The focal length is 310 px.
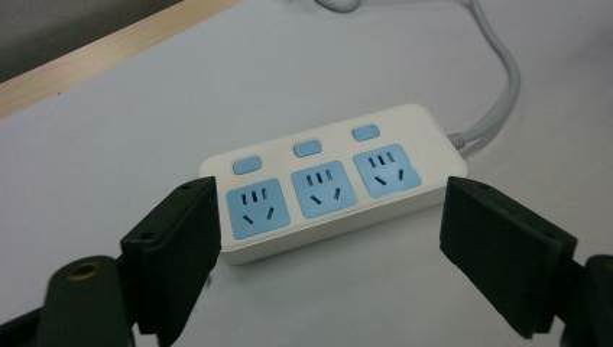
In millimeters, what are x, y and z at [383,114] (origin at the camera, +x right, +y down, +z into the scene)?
(56, -43, 227)

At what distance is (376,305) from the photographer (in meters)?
0.186

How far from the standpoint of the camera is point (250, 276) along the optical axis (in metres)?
0.199

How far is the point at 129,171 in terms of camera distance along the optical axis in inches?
9.74

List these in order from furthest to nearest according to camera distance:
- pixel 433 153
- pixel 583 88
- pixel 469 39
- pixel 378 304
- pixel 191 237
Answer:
pixel 469 39 > pixel 583 88 > pixel 433 153 > pixel 378 304 > pixel 191 237

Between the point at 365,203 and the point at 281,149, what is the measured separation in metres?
0.067

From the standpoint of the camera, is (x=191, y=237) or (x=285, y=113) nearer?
(x=191, y=237)

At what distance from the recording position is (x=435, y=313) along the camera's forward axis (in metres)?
0.182

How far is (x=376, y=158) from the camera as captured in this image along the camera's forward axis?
206 millimetres

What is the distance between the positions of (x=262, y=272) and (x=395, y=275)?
8.4cm

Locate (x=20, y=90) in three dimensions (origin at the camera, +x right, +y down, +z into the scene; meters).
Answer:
(-0.311, -0.091, 0.340)

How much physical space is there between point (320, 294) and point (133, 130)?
8.23 inches

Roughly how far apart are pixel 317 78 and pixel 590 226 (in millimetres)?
235

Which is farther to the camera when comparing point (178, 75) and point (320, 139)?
point (178, 75)

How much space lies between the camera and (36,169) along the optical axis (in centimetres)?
25.3

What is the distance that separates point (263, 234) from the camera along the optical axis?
0.597 feet

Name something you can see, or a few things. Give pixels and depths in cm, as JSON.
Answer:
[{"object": "power strip", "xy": [328, 177], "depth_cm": 20.1}]

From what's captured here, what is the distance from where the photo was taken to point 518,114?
10.27 inches
